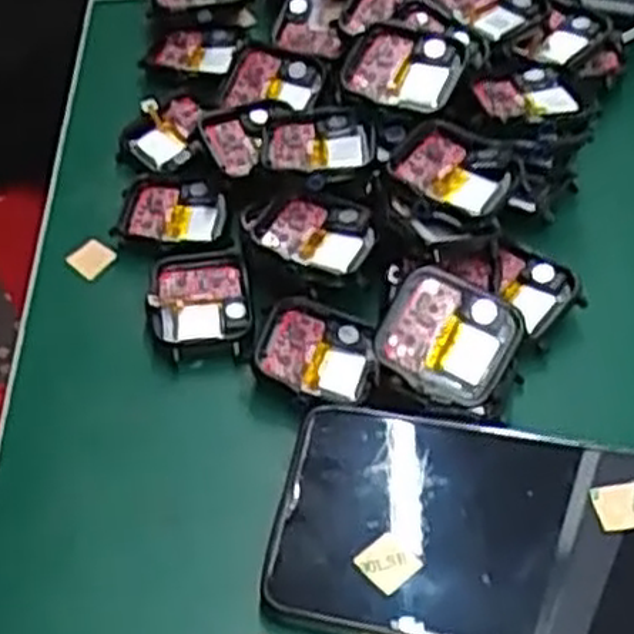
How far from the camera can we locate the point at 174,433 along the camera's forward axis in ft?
1.140

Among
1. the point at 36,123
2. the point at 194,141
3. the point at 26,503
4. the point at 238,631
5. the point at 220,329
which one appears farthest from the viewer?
the point at 36,123

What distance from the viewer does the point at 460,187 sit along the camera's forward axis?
368mm

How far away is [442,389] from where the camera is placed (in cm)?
33.6

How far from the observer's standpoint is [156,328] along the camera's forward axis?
36.7 cm

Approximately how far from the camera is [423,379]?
0.337m

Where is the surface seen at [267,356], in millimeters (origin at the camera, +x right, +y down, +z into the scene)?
(-17, 14, 348)

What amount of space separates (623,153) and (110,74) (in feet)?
0.764

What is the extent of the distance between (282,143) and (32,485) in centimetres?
15.7

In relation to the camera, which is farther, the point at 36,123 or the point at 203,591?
the point at 36,123

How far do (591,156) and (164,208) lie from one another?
0.624 feet

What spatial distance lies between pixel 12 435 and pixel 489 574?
0.174m

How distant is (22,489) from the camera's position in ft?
1.096

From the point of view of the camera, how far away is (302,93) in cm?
43.3

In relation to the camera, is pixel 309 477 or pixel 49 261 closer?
pixel 309 477

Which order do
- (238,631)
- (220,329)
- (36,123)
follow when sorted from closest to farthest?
1. (238,631)
2. (220,329)
3. (36,123)

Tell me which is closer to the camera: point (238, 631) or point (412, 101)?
point (238, 631)

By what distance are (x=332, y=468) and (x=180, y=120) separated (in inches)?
7.16

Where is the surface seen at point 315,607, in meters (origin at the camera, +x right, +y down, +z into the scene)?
(0.000, 0.087, 0.294)

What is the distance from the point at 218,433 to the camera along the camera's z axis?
0.344 m

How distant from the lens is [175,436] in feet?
1.137

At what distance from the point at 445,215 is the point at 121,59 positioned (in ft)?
0.665

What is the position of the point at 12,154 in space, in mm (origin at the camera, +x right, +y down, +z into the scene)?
(-264, -140, 861)
